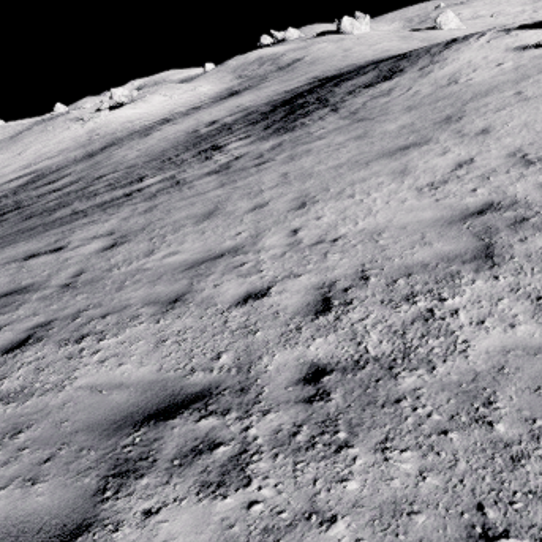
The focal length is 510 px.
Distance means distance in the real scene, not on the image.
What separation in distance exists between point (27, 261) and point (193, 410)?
7.72m

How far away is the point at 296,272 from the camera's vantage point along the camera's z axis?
24.9 feet

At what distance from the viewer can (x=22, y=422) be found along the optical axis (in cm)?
501

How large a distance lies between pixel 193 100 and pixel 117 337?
40012 mm

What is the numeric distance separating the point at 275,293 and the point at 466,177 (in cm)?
491

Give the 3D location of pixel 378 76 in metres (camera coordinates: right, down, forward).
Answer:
(4.61, -8.51, 21.85)

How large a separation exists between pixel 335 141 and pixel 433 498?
1212cm

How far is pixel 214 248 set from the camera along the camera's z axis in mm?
9163

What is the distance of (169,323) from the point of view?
264 inches

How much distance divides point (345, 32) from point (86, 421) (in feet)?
243

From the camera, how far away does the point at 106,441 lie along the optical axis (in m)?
4.56

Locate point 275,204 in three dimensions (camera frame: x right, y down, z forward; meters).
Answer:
(0.06, -1.44, 10.73)

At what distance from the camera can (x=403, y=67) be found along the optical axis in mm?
22066

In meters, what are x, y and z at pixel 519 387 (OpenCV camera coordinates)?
(1.95, 0.88, 4.75)

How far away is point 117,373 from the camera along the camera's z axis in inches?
226

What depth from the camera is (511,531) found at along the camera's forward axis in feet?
11.3

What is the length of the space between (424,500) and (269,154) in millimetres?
12765

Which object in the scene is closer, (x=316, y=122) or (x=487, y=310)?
(x=487, y=310)

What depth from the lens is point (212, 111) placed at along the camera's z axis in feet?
105

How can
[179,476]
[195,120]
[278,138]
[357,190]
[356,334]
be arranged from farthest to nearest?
[195,120], [278,138], [357,190], [356,334], [179,476]

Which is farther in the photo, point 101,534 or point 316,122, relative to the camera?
point 316,122

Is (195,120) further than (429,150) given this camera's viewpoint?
Yes

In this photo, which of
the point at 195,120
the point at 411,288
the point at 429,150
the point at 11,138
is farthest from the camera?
the point at 11,138
